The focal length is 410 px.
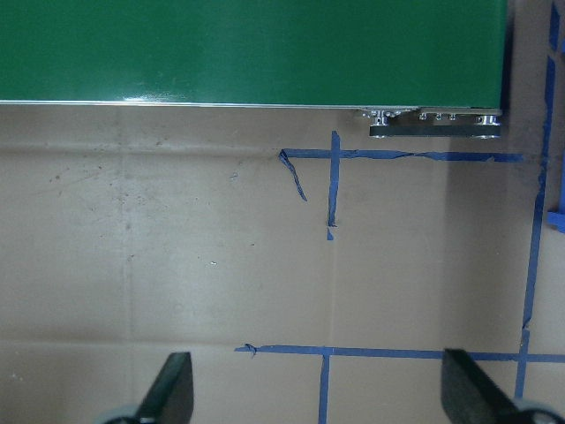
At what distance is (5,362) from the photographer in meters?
0.521

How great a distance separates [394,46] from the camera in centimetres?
39.2

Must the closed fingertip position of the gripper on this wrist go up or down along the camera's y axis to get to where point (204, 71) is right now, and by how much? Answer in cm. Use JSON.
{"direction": "up", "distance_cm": 19.4}

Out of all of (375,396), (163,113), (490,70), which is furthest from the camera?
(375,396)

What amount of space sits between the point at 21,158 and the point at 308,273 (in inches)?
14.56

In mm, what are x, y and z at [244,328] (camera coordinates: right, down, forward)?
(-48, 143, 505)

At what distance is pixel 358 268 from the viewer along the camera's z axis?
19.33 inches

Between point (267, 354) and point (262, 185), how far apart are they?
20.9cm

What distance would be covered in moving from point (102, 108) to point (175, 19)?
0.148 meters

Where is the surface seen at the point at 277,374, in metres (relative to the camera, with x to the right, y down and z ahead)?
(-0.008, 0.201, 0.510)

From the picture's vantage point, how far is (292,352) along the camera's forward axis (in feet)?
1.661

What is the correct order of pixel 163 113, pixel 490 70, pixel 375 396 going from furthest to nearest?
pixel 375 396, pixel 163 113, pixel 490 70

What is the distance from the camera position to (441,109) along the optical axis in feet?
1.290

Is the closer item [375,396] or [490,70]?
[490,70]

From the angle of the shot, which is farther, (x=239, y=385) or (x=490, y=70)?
(x=239, y=385)

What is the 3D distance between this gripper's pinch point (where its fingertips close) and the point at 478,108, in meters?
0.332

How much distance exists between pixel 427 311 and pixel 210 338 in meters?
0.267

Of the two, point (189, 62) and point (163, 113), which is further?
point (163, 113)

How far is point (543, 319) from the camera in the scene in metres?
0.491

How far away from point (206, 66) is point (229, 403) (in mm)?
400

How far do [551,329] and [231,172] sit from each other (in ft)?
1.401

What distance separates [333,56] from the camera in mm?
395

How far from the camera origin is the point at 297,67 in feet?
1.303

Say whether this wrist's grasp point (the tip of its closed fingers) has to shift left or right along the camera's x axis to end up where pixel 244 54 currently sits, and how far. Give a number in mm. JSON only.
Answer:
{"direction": "left", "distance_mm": 51}

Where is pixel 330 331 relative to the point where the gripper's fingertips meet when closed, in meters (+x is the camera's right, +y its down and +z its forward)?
(0.045, 0.088, 0.341)

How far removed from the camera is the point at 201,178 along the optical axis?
0.485 meters

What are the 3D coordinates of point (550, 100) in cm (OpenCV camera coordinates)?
(30.0, -12.6, 46.0)
